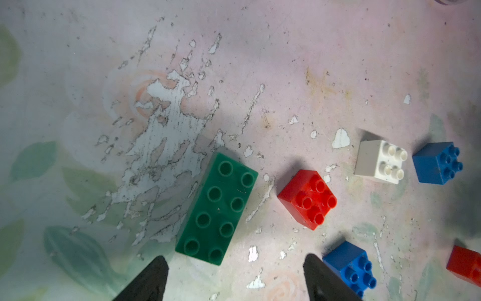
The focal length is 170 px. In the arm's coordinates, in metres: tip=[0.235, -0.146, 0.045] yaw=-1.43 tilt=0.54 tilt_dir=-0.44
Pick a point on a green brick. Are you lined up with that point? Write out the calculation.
Green brick: pixel (217, 208)
Where the gripper would land: (228, 243)
Error right in the picture ≈ -0.007 m
Error up in the picture ≈ 0.022 m
Picture right, in the arm's axes = (cos(yaw), sin(yaw)) = (cos(-1.43), sin(-1.43)) = (0.140, -0.990)
Picture up, in the arm's axes = (-sin(yaw), cos(yaw)) = (0.990, 0.140)
Move = error right · picture right + error up · picture up = -0.007 · (0.140, -0.990) + 0.022 · (0.990, 0.140) = (0.021, 0.010) m
New position = tip + move = (0.235, -0.146) + (0.021, 0.010) = (0.256, -0.136) m
Distance to move = √(0.021² + 0.010²) = 0.023 m
Lined up (within 0.02 m)? 0.023 ≥ 0.02, so no
